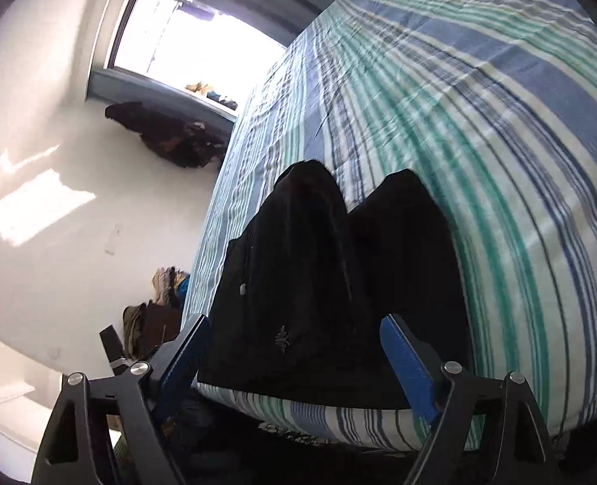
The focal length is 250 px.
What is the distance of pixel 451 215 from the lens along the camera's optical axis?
0.16 meters

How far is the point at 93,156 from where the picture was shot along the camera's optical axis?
69.80 inches

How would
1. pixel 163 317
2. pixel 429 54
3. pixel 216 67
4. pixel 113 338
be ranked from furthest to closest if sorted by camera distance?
pixel 216 67, pixel 163 317, pixel 113 338, pixel 429 54

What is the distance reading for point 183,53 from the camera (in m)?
2.21

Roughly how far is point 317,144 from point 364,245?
0.28 meters

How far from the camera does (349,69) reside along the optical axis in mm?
440

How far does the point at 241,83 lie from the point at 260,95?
2.09m

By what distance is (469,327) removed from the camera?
121mm

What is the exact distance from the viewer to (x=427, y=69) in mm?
244

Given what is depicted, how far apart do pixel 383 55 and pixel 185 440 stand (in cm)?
82.0

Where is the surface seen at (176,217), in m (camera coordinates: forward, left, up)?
(2.232, 1.191, 0.253)

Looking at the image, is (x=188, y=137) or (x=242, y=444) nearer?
(x=242, y=444)

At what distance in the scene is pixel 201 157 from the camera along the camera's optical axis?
2418 millimetres

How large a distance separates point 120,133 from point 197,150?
967 mm

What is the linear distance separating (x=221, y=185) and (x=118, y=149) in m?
2.05

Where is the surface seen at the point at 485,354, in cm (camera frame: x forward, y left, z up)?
(10.7, -11.1, -6.5)

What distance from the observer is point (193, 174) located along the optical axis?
8.312ft

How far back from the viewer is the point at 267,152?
613 millimetres

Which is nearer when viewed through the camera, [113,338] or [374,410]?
[374,410]

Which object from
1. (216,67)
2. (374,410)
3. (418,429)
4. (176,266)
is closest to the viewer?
(418,429)

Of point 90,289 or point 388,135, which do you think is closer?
point 388,135

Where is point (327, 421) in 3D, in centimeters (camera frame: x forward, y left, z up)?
(17.5, -2.6, -15.3)

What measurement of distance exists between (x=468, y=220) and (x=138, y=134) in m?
3.04
